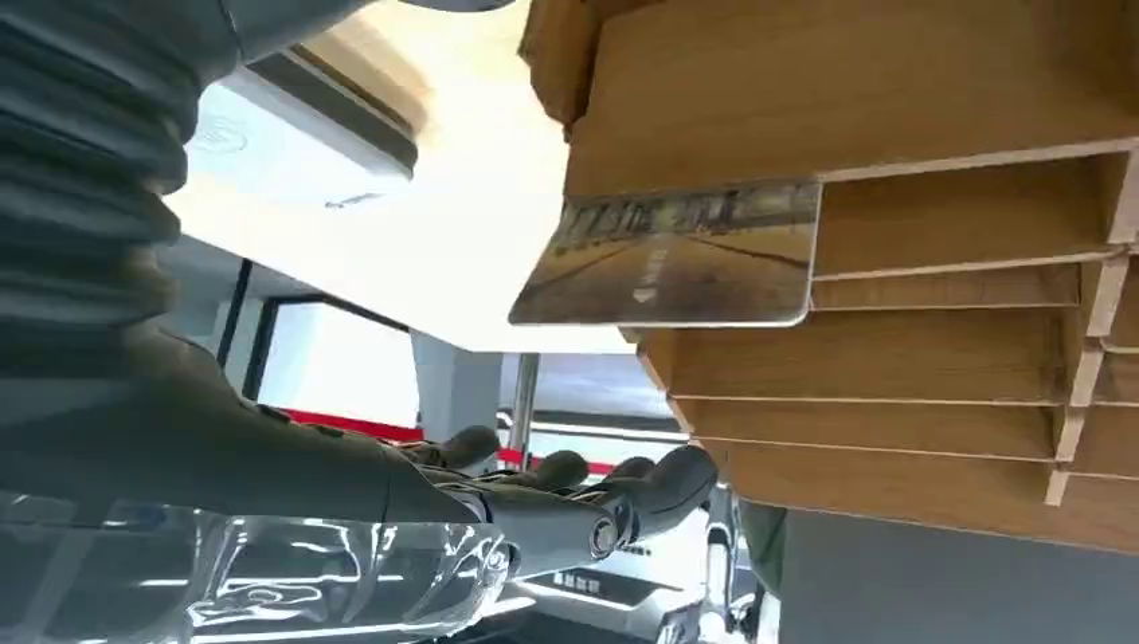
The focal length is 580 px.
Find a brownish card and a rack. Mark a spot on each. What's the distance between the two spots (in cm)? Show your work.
Brownish card: at (673, 256), depth ≈ 11.1 cm
Rack: at (914, 377), depth ≈ 15.9 cm
Offset in the image plane ≈ 8.0 cm
Depth offset = 15.9 - 11.1 = 4.8 cm
Distance = sqrt(offset in the image plane^2 + depth offset^2) = sqrt(8.0^2 + 4.8^2) = 9.3 cm
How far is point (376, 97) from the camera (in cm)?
24.6
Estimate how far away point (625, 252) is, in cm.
11.6
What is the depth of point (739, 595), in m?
1.97
